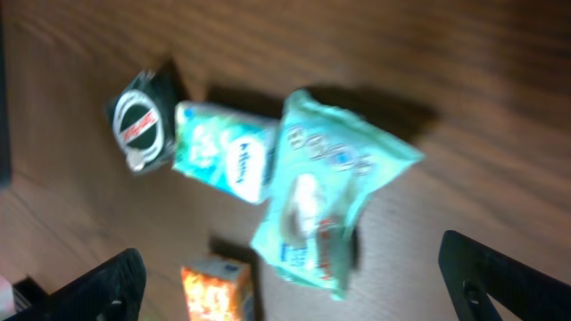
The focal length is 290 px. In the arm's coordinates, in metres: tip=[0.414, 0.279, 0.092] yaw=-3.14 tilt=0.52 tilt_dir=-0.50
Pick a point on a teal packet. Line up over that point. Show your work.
Teal packet: pixel (340, 157)
Going straight down, the gripper lands at: (342, 201)
Error right in the picture ≈ -0.001 m
Error up in the picture ≈ 0.025 m
Picture right, in the arm's axes = (cos(yaw), sin(yaw)) = (cos(-3.14), sin(-3.14)) = (-1.000, -0.002)
Picture up, in the arm's axes = (-sin(yaw), cos(yaw)) = (0.002, -1.000)
Move = error right × picture right + error up × picture up = -0.001 × (-1.000, -0.002) + 0.025 × (0.002, -1.000) = (0.001, -0.025) m
Target = tip + move = (0.414, 0.279) + (0.001, -0.025) = (0.415, 0.254) m
Distance to move = √(0.001² + (-0.025)²) = 0.025 m
Lined up before moving (within 0.02 m)? 0.025 ≥ 0.02, so no
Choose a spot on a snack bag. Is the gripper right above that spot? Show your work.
Snack bag: pixel (217, 277)
Going straight down, the gripper lands at: (342, 201)
Error right in the picture ≈ -0.092 m
Error up in the picture ≈ -0.076 m
Picture right, in the arm's axes = (cos(yaw), sin(yaw)) = (cos(-3.14), sin(-3.14)) = (-1.000, -0.002)
Picture up, in the arm's axes = (-sin(yaw), cos(yaw)) = (0.002, -1.000)
Move = error right × picture right + error up × picture up = -0.092 × (-1.000, -0.002) + (-0.076) × (0.002, -1.000) = (0.092, 0.076) m
Target = tip + move = (0.414, 0.279) + (0.092, 0.076) = (0.506, 0.355) m
Distance to move = √(0.092² + 0.076²) = 0.119 m
Lined up (within 0.02 m)? 0.119 ≥ 0.02, so no
